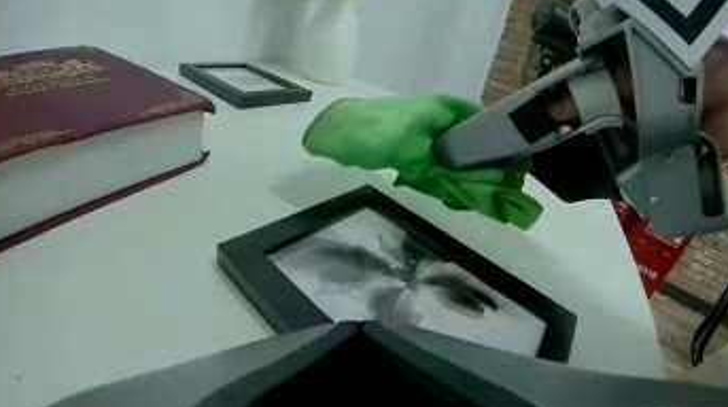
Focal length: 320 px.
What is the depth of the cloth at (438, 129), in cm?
20.2
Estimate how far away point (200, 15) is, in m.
0.41
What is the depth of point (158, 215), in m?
0.16
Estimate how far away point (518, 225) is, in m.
0.18
